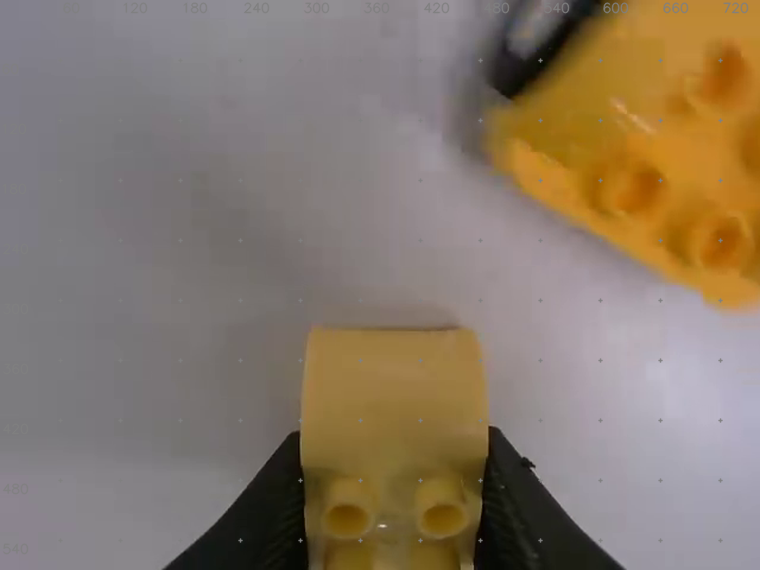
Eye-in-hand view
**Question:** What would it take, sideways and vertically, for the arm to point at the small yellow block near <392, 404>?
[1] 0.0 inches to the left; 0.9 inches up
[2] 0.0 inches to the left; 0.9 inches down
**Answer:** 1

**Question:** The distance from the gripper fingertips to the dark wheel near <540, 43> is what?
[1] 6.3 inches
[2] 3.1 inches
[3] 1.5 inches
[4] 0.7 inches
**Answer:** 2

